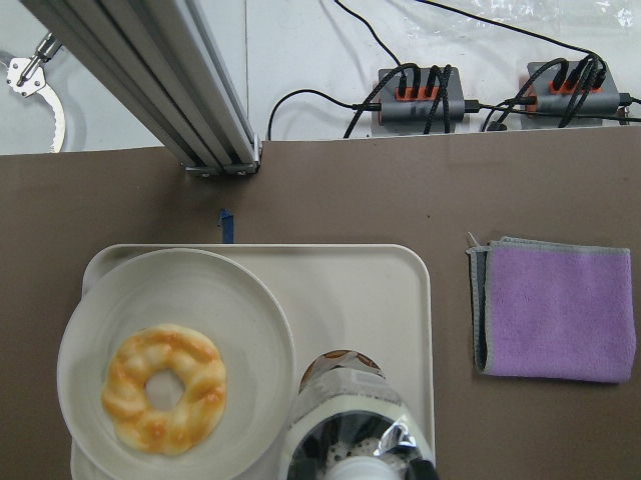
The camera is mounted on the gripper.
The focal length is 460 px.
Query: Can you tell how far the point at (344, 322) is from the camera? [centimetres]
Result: 41.4
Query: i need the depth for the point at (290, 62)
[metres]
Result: 0.560
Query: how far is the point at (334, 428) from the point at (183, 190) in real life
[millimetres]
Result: 304
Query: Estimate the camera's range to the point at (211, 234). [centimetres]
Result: 42.6
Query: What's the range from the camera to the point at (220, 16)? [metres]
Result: 0.569
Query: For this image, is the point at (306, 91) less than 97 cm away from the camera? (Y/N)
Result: Y
